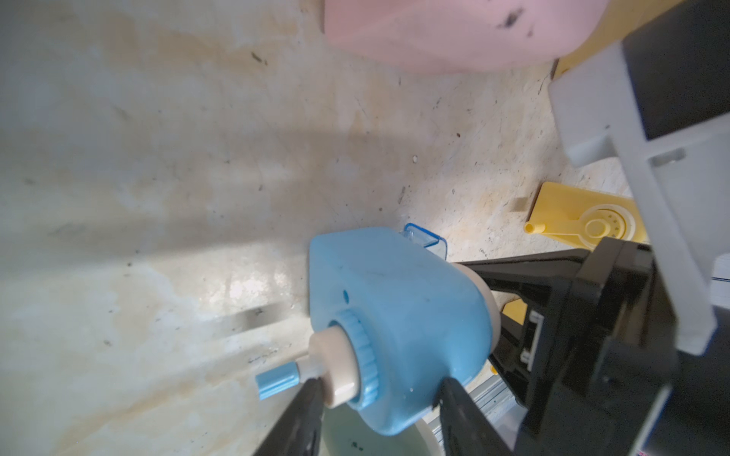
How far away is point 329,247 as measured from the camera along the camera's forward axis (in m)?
0.124

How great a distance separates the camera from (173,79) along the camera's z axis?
0.280 feet

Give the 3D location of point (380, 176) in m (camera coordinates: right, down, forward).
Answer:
(0.006, -0.031, 0.144)

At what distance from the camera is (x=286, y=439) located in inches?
2.50

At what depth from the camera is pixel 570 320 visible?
0.103 metres

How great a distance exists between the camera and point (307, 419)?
7.2 centimetres

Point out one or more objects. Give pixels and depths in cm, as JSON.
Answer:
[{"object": "blue plastic pencil sharpener", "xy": [394, 316], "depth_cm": 9.1}]

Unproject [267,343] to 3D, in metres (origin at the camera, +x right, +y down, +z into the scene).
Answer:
(-0.058, 0.057, 0.145)

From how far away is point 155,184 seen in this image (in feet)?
0.304

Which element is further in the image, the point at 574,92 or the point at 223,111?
the point at 223,111

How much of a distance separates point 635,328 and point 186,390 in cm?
19.3

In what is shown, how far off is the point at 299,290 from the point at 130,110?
98 mm

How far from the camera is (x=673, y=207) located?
0.062 m

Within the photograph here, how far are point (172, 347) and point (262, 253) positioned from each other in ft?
0.183

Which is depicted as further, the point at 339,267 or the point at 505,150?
the point at 505,150

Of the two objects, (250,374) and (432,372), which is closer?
(432,372)

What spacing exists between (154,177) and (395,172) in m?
0.109

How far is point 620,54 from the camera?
2.45 inches
